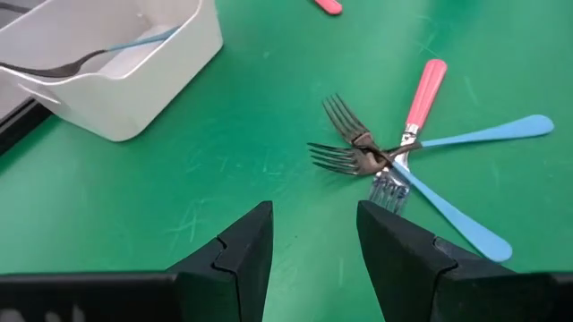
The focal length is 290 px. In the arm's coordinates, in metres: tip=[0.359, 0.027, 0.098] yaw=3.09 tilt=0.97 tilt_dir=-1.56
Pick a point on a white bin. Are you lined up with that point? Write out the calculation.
White bin: at (110, 99)
Going straight down, the gripper lands at: (320, 281)
Offset right in the picture ~ -0.167 m
Offset up in the picture ~ 0.137 m
Picture right, in the arm's axes = (cos(yaw), sin(yaw)) = (cos(3.09), sin(3.09)) = (-0.999, 0.052)
Picture up, in the arm's axes = (-sin(yaw), cos(yaw)) = (-0.052, -0.999)
Move = offset right * picture right + offset up * picture up = -0.167 * (-0.999, 0.052) + 0.137 * (-0.052, -0.999) = (0.160, -0.146) m
New position = tip + move = (0.359, 0.027) + (0.160, -0.146) = (0.519, -0.119) m
Distance to move = sqrt(0.160**2 + (-0.146)**2) = 0.217 m
Lined up (within 0.02 m)? 0.217 >= 0.02, so no
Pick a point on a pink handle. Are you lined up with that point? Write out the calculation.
Pink handle: at (436, 67)
Going straight down, the gripper lands at: (320, 281)
Offset right in the picture ~ 0.123 m
Offset up in the picture ~ 0.189 m
Picture right, in the arm's axes = (cos(yaw), sin(yaw)) = (cos(3.09), sin(3.09)) = (-0.999, 0.052)
Picture up, in the arm's axes = (-sin(yaw), cos(yaw)) = (-0.052, -0.999)
Move = offset right * picture right + offset up * picture up = 0.123 * (-0.999, 0.052) + 0.189 * (-0.052, -0.999) = (-0.133, -0.182) m
New position = tip + move = (0.359, 0.027) + (-0.133, -0.182) = (0.226, -0.155) m
Distance to move = sqrt((-0.133)**2 + (-0.182)**2) = 0.225 m
Lined up (within 0.02 m)? 0.225 >= 0.02, so no
